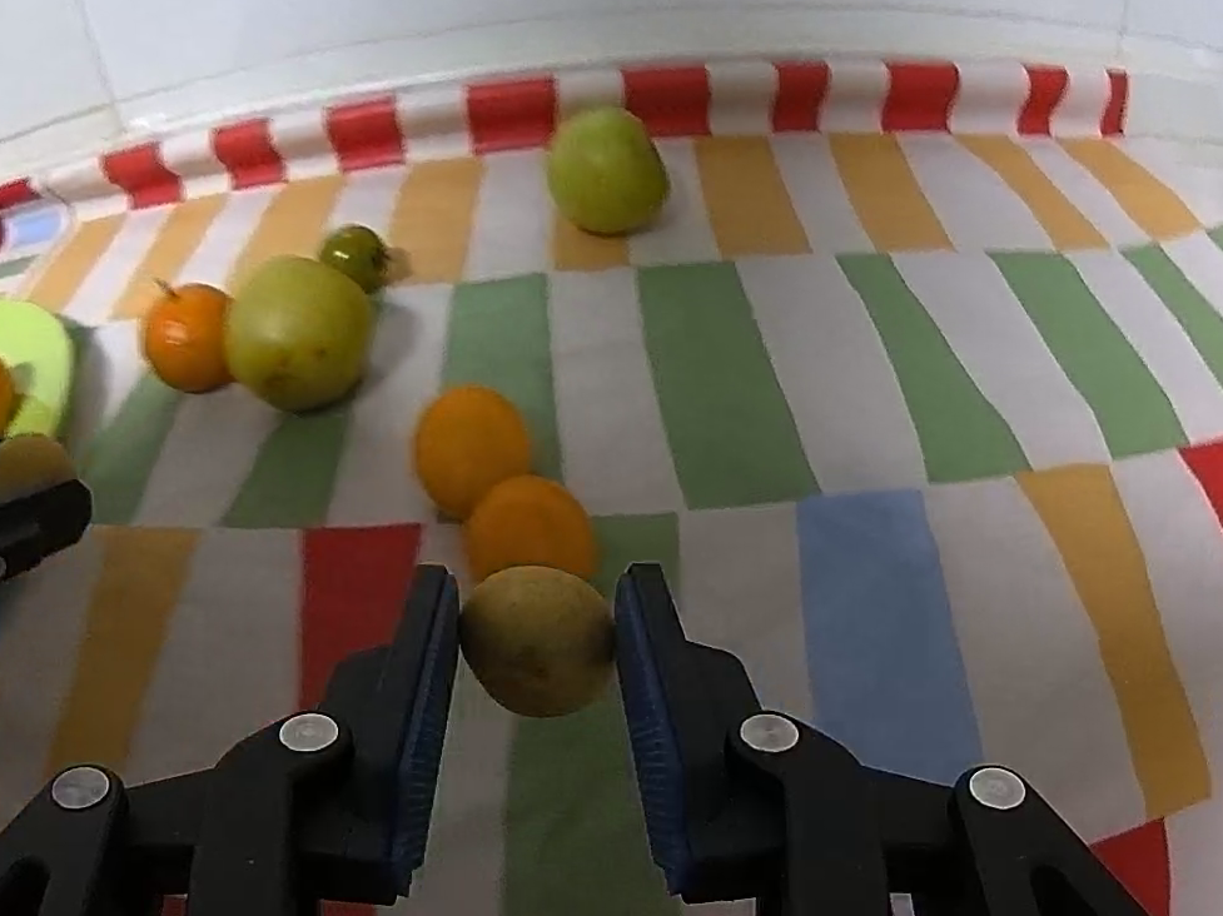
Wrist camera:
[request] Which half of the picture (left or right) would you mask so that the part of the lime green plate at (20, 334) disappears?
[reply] left
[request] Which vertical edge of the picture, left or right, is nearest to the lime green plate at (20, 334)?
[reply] left
